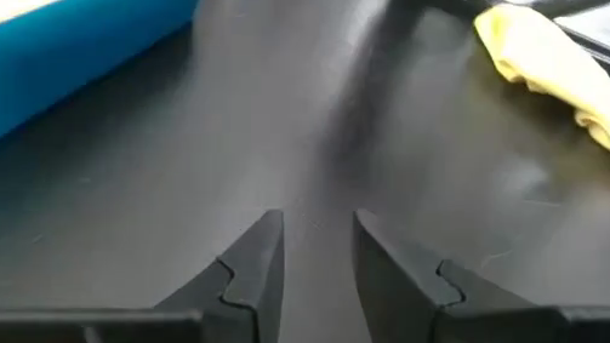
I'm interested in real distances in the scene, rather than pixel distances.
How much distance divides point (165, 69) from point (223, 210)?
12.8 centimetres

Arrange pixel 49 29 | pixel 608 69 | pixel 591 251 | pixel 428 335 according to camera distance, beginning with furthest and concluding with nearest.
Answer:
pixel 608 69
pixel 591 251
pixel 49 29
pixel 428 335

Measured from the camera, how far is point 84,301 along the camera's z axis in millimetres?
164

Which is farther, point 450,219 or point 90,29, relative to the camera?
point 450,219

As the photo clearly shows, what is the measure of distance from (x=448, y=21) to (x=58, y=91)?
444mm

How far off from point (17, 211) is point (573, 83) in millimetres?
461

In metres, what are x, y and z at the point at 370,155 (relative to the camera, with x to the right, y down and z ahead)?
(0.047, -0.011, 0.285)

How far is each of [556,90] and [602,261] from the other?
0.599 ft

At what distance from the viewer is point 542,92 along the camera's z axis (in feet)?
1.423

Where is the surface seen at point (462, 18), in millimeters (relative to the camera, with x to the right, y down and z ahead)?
(204, -198, 512)

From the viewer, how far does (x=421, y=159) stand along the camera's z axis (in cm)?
30.0

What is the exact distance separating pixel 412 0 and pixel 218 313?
0.536 m

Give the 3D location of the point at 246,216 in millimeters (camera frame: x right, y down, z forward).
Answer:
(-33, 25, 219)

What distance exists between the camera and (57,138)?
0.696ft

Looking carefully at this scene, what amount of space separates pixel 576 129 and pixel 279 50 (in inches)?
12.20

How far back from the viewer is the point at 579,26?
0.575 m

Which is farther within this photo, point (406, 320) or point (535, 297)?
point (535, 297)

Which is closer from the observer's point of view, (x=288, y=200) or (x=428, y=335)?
(x=428, y=335)

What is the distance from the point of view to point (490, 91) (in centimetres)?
40.7

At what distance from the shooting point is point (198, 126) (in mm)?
251

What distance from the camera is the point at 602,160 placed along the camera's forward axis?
380 millimetres

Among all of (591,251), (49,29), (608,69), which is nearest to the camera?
(49,29)

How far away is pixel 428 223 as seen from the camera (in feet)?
0.847
